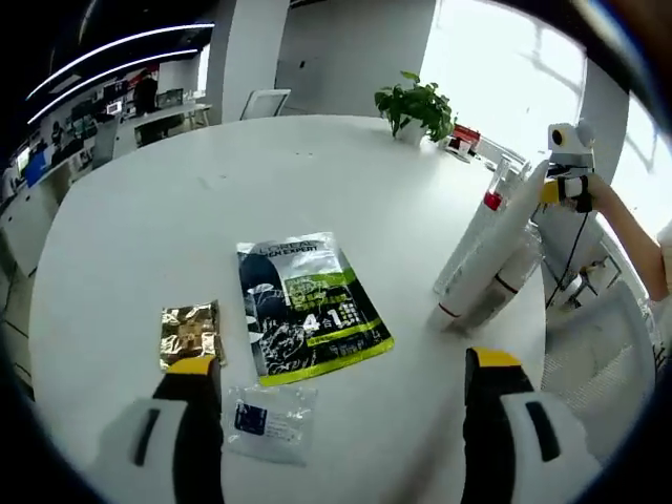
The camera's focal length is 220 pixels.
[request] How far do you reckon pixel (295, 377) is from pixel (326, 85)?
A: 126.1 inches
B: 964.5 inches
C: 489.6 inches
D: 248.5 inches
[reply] A
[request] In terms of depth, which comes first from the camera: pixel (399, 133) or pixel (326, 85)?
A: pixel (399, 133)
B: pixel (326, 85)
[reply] A
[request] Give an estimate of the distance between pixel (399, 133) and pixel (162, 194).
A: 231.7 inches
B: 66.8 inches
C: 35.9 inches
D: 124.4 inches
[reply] C
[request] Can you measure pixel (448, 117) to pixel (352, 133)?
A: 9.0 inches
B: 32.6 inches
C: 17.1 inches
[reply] C
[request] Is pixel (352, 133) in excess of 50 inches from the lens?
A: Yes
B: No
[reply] B
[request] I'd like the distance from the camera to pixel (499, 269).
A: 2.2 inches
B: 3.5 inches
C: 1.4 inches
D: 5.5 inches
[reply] D
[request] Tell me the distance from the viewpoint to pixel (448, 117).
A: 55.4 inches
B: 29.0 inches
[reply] B
